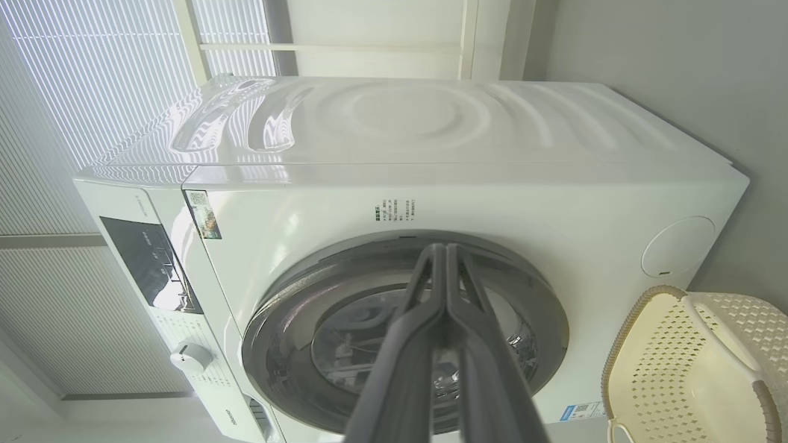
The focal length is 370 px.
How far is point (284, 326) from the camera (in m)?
0.476
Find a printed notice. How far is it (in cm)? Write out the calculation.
Position in the image: (394, 209)
Edges: (374, 209), (415, 209)
Apparent size = 415 - 374 = 41 px
Physical size: about 4.6 cm
Distance from the camera = focal length * physical size / apparent size = 370 * 4.6 / 41 = 41.5 cm
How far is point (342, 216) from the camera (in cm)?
42.0
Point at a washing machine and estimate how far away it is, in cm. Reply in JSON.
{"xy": [271, 202], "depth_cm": 41.0}
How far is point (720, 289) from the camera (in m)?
0.535
